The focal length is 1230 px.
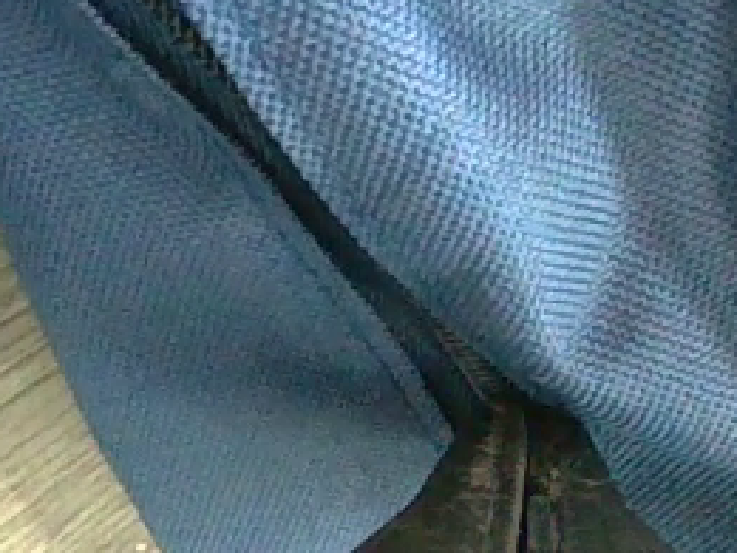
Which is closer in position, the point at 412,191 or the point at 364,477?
the point at 412,191

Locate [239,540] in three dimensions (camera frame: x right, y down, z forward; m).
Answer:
(-0.016, 0.035, 0.164)

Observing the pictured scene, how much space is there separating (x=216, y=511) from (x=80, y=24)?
74 mm

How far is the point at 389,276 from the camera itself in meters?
0.121

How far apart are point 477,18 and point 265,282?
40 mm

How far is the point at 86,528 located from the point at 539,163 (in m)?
0.109

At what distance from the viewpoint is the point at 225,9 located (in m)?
0.097

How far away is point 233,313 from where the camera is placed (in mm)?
135

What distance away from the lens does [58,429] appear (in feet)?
0.589

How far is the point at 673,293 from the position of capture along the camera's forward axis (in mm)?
115

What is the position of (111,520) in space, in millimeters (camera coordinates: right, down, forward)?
(-38, 37, 192)

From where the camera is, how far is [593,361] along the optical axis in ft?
0.384

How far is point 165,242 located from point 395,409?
1.24 inches

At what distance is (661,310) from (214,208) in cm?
4.5

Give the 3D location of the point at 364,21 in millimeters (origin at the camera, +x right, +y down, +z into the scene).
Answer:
(0, -20, 98)

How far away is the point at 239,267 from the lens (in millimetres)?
129

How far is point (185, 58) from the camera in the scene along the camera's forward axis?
0.107 metres

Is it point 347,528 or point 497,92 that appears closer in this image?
point 497,92

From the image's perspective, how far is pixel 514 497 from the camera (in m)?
0.109
